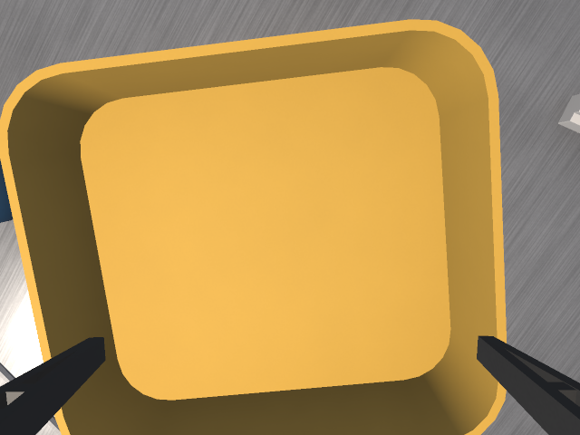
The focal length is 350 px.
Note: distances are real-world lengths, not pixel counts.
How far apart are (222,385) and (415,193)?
0.118 meters

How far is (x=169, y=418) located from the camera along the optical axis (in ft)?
0.484

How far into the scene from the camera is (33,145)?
0.120 metres

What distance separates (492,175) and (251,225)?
0.293 feet

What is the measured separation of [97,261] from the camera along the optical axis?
150mm

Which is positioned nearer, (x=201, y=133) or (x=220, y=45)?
(x=220, y=45)

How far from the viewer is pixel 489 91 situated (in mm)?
104

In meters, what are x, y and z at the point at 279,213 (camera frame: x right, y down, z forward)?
(-0.004, -0.002, 0.148)

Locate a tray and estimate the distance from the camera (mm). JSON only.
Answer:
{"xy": [267, 232], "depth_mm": 149}

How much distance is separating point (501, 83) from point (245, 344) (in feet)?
0.498

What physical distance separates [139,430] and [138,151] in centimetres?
11.2

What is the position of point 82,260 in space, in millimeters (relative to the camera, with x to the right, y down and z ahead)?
(-82, 17, 140)

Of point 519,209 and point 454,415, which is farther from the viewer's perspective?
point 519,209

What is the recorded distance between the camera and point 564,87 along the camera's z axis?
0.464 feet

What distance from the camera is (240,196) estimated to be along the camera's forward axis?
0.482ft

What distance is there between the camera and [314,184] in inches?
5.73

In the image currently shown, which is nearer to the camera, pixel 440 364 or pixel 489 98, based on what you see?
pixel 489 98

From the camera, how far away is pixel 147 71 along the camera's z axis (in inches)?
4.45
